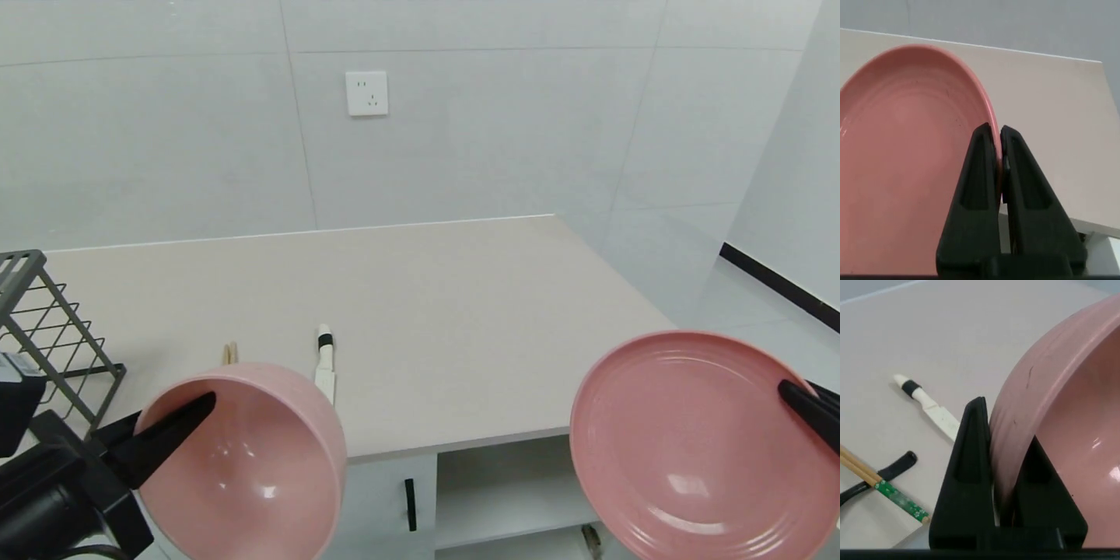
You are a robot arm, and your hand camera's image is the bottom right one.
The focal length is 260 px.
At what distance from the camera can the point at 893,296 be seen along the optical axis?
0.684m

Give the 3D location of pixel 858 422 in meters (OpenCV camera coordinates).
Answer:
(-0.178, 0.003, 0.366)

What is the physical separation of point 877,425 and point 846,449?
53 millimetres

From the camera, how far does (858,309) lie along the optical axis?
0.633m

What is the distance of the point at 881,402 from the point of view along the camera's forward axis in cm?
39.5

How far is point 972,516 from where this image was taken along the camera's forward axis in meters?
0.067

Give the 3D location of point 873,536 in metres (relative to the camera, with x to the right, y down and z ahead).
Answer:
(-0.109, 0.120, 0.255)

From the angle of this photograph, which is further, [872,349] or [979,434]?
[872,349]

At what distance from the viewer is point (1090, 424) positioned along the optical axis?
0.148 metres

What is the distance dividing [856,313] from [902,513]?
0.547 metres

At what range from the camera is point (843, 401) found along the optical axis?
398mm

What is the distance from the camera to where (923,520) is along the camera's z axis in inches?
9.47

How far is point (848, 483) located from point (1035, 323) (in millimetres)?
494

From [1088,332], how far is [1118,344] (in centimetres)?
6.2

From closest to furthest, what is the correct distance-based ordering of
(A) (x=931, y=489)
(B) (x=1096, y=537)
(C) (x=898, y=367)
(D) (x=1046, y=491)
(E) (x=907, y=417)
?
1. (D) (x=1046, y=491)
2. (B) (x=1096, y=537)
3. (A) (x=931, y=489)
4. (E) (x=907, y=417)
5. (C) (x=898, y=367)

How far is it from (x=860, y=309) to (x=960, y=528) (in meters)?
0.706

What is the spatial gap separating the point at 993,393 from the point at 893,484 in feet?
0.669

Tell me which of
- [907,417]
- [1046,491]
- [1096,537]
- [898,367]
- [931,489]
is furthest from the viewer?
[898,367]

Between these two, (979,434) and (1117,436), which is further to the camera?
(1117,436)

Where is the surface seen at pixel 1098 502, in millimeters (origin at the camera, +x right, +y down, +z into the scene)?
(70, 49, 149)

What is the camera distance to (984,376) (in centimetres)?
43.8

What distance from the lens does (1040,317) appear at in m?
0.599

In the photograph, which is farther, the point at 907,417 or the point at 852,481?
the point at 907,417
